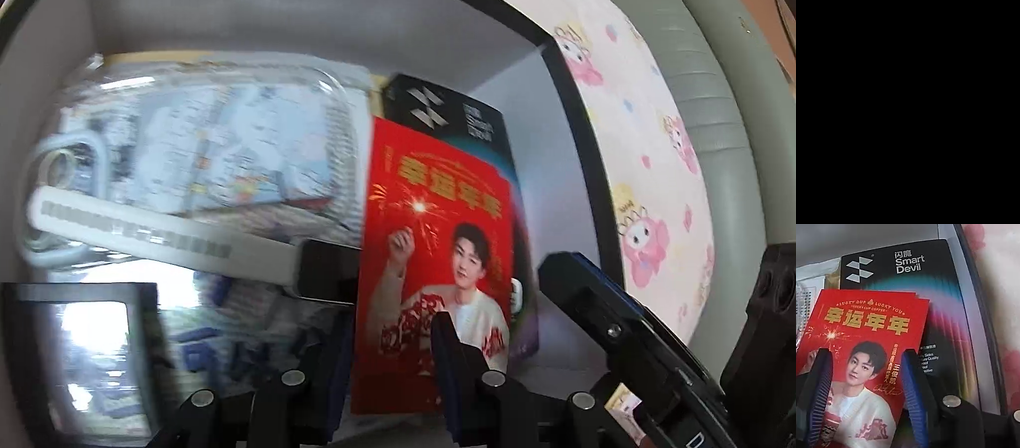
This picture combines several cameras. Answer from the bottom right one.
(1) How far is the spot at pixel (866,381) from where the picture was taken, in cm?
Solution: 16.3
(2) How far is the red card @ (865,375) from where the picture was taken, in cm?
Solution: 16.5
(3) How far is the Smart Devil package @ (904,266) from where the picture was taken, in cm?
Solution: 20.2
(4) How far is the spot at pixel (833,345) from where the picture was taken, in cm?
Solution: 17.6
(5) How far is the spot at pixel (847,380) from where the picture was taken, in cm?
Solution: 16.5
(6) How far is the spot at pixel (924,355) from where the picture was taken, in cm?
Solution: 17.5
